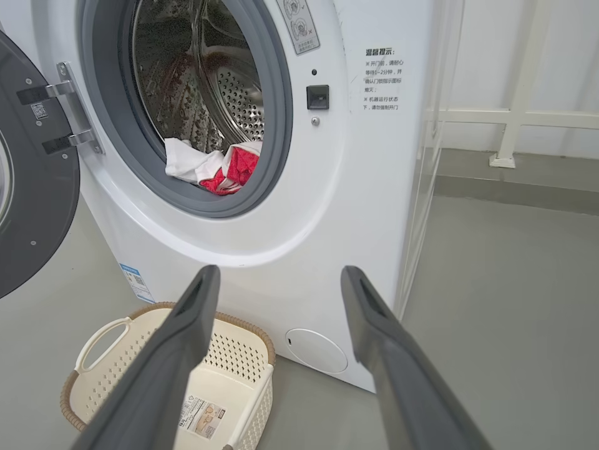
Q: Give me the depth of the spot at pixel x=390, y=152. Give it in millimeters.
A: Roughly 283 millimeters.
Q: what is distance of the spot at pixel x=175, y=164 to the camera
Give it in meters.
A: Estimated at 0.493 meters.
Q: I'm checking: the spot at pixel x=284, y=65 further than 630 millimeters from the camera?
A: No
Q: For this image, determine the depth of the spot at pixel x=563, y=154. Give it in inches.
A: Approximately 41.4 inches.
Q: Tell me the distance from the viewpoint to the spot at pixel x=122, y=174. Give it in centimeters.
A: It's roughly 49.5 centimeters from the lens.
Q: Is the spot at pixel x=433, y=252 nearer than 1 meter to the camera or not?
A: Yes
